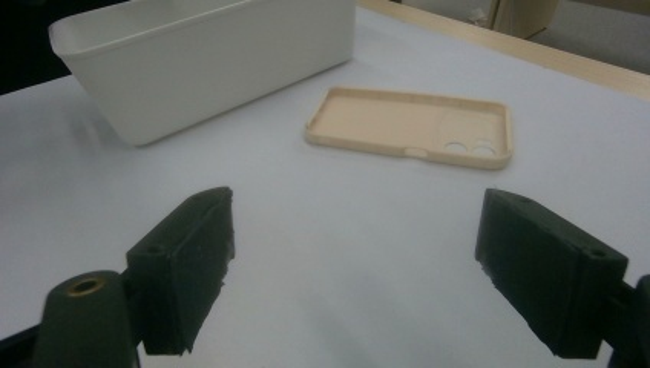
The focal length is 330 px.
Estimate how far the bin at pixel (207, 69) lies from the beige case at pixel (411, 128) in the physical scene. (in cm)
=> 18.6 centimetres
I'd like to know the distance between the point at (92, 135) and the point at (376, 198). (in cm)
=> 28.1 centimetres
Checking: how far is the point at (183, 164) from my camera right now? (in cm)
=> 28.3 centimetres
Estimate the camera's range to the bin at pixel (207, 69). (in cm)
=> 29.2 centimetres
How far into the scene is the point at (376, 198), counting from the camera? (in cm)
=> 24.1 centimetres
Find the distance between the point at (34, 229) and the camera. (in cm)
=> 24.5 centimetres
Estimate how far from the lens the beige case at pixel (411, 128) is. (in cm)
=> 29.3 centimetres
